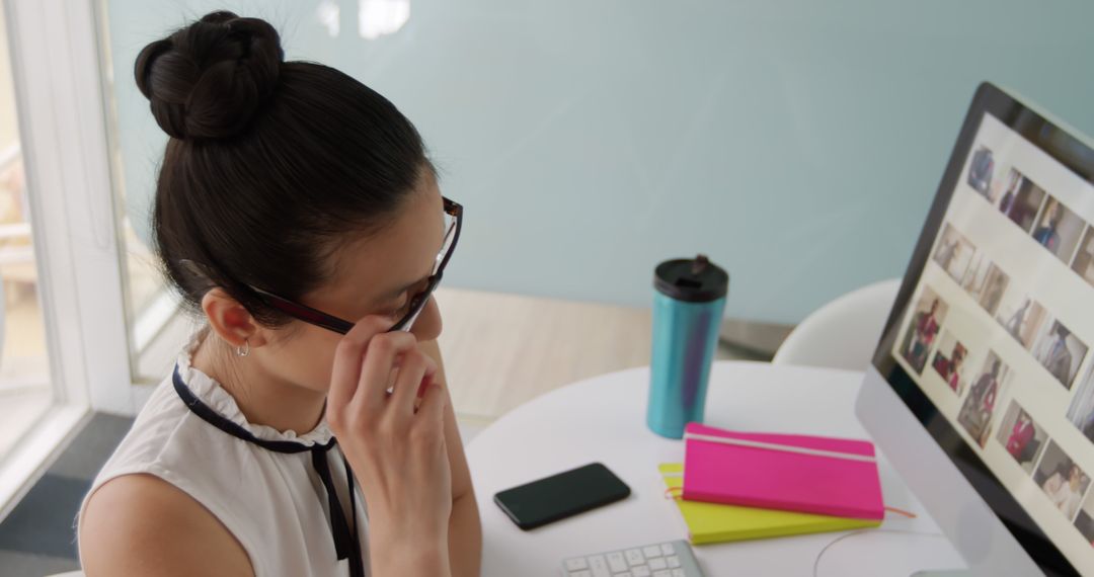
the pink notebook near x=782, y=473 to the spot at x=959, y=205 straight line:
31 centimeters
3D dist the eyeglasses near x=411, y=304 to the teal travel mug near x=683, y=340:
36 centimeters
the eyeglasses depth from viewpoint:
136 centimeters
the pink notebook near x=782, y=473 observed depth:
157 centimeters
d(the yellow notebook near x=747, y=518, the black smartphone near x=561, y=495):
17 centimeters
measured depth of the yellow notebook near x=747, y=518:
151 centimeters
the teal travel mug camera depth:
162 centimeters
sensor-to-spot at x=986, y=419 distance:
138 centimeters
